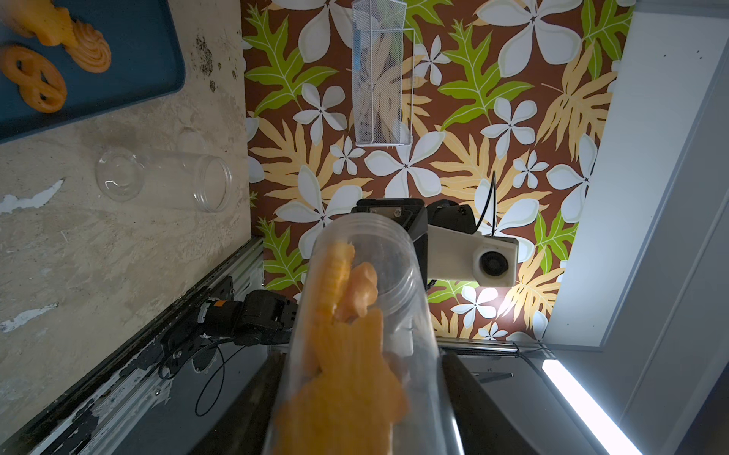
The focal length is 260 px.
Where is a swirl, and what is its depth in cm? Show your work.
Location: (89, 52)
Edge pixels: (82, 68), (96, 30)
Size in the image = √((96 − 82)² + (68 − 30)²) = 40 px
Actual size ≈ 3.9 cm
Depth = focal length × actual size / size in the image = 260 × 3.9 / 40 = 25.4 cm
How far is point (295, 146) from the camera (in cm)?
70.6
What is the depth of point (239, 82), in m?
0.578
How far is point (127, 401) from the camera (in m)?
0.338
